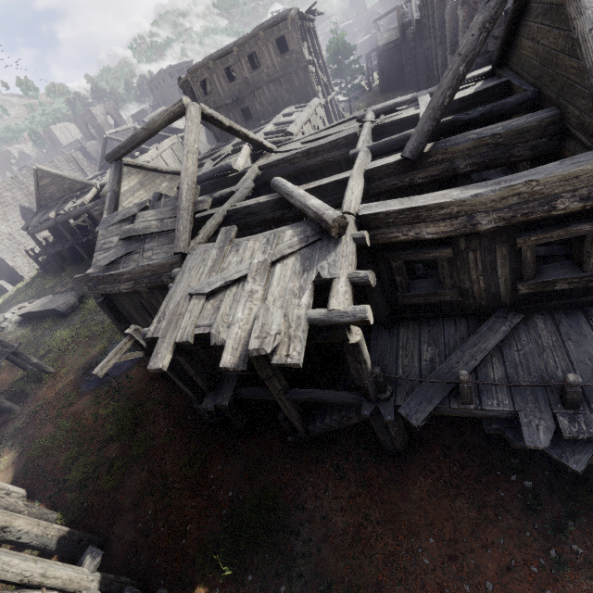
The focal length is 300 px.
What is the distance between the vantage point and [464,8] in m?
10.9

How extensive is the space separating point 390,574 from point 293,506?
2635 mm

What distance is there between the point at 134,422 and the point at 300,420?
816 cm

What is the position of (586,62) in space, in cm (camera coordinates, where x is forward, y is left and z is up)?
(484, -472, 382)

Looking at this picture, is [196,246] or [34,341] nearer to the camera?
[196,246]

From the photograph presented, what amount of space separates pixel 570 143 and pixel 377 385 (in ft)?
20.6

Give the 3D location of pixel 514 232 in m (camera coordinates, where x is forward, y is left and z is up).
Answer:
(5.57, -4.10, 1.21)

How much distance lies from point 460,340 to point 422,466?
3.38m

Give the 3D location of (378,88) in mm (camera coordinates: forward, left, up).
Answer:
(45844, -12679, 32162)

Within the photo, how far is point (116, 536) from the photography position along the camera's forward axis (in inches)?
351

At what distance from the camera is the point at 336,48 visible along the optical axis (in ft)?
111

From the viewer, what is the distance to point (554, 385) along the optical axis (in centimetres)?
535

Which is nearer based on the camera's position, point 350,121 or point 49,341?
point 350,121

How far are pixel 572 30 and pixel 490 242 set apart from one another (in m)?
3.72

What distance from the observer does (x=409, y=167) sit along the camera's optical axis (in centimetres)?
757

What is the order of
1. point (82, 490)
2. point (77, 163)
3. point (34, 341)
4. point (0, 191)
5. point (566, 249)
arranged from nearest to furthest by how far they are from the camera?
1. point (566, 249)
2. point (82, 490)
3. point (34, 341)
4. point (0, 191)
5. point (77, 163)

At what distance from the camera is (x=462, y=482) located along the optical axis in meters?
6.87

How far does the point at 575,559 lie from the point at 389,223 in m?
7.05

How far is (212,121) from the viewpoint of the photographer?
34.1ft

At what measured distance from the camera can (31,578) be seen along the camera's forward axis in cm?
577

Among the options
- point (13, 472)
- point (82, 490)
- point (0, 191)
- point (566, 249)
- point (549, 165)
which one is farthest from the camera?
point (0, 191)

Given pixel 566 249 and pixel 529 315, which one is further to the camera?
pixel 566 249

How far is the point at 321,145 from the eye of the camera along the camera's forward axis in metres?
11.4
